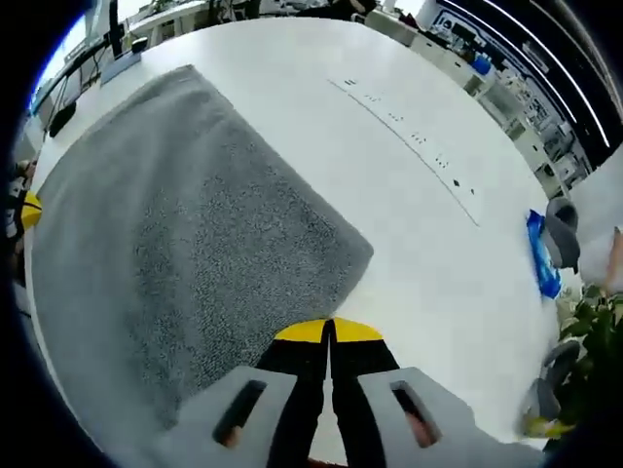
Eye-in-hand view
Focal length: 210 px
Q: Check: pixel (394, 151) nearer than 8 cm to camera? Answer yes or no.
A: no
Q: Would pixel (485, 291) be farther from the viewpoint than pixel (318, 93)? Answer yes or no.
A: no
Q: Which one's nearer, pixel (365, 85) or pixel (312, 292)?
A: Pixel (312, 292) is in front.
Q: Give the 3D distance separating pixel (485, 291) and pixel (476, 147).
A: My estimate is 27 cm.
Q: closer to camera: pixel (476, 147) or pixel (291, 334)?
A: That's pixel (291, 334).
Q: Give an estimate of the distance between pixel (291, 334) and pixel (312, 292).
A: They're about 3 cm apart.
